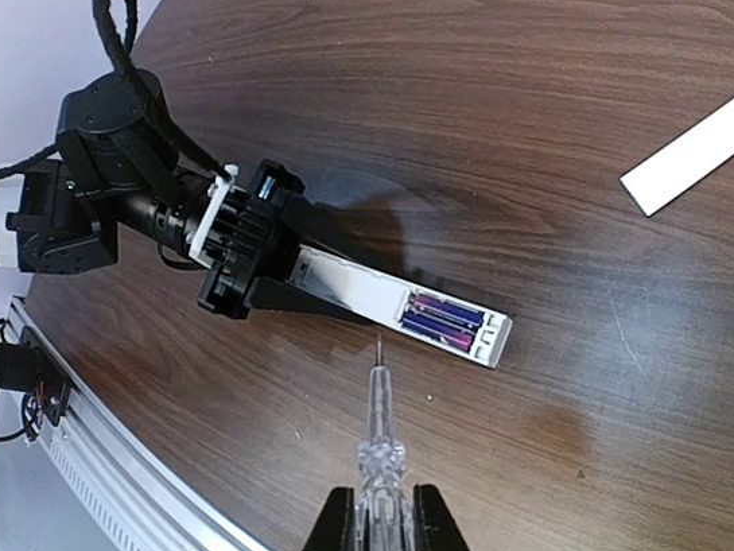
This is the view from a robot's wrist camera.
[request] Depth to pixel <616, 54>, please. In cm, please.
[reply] 26.0 centimeters
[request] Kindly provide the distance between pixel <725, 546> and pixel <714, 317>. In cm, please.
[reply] 13.0 centimeters
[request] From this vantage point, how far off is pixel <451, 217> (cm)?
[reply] 29.1 centimeters
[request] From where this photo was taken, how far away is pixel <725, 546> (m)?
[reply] 0.164 meters
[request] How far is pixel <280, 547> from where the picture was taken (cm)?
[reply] 28.8 centimeters
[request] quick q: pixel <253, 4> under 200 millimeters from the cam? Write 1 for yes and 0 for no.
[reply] 0
